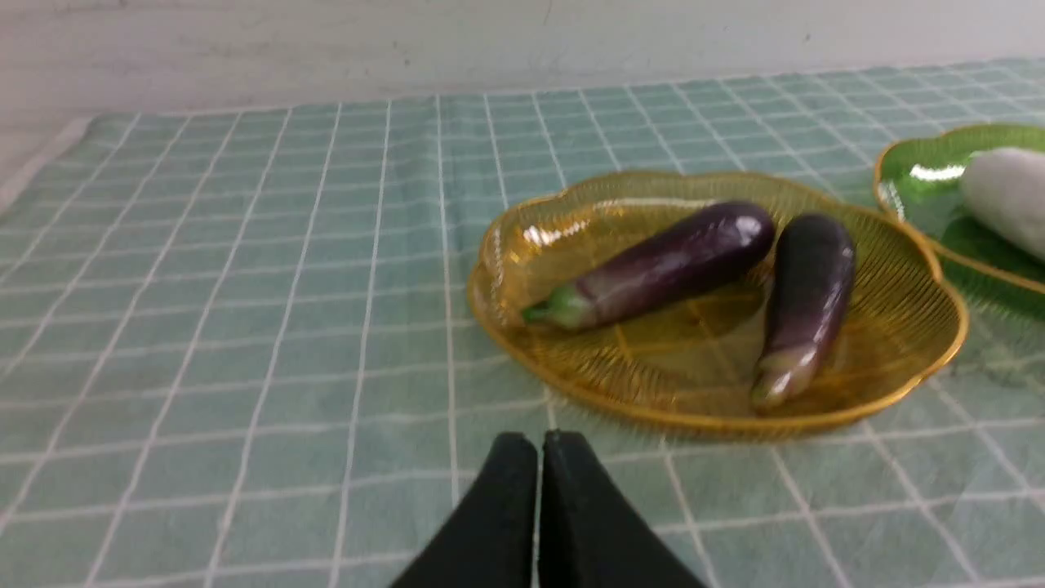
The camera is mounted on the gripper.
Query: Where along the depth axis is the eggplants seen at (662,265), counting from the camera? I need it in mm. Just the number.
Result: 407
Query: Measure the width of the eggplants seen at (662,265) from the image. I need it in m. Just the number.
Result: 0.04
